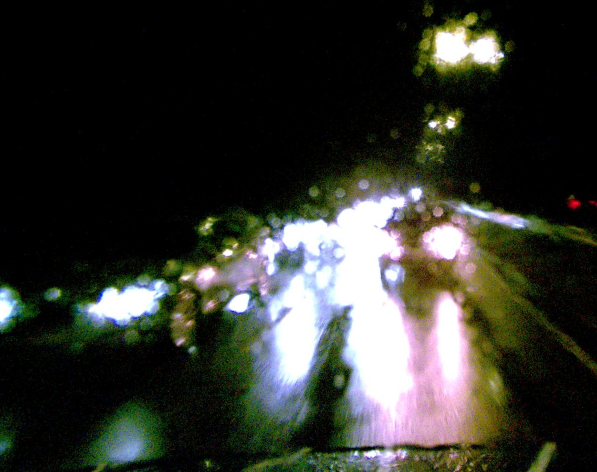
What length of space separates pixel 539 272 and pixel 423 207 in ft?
9.12

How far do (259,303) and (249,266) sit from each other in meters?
0.74

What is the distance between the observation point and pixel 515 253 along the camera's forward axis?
1170cm

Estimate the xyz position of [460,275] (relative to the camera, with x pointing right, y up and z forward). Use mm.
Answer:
(3113, -797, 8980)

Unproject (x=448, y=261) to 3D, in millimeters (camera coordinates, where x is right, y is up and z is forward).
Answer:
(2876, -500, 8953)

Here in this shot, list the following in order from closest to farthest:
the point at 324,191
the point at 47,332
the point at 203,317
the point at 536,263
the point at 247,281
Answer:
the point at 47,332 → the point at 203,317 → the point at 247,281 → the point at 536,263 → the point at 324,191

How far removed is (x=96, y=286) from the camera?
5.43m

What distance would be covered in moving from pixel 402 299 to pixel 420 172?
2437mm

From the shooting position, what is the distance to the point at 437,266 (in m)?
8.88

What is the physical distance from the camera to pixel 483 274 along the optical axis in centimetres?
938

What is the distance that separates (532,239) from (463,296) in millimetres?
6438

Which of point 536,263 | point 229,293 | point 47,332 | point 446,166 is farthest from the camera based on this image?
point 446,166

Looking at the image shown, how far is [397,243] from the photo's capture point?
8897 millimetres

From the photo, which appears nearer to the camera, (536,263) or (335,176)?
(536,263)

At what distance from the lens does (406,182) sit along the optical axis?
8.55 metres

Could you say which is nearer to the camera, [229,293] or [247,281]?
[229,293]

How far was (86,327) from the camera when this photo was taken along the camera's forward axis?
4.86 metres

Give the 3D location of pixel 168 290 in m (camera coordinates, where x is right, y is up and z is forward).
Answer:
(-1.32, -0.55, 5.39)

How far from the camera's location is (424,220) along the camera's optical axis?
30.3 feet

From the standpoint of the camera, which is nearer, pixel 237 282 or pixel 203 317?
pixel 203 317

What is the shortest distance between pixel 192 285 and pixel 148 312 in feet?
2.77

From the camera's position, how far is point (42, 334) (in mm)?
4847

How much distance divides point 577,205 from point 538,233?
1855cm
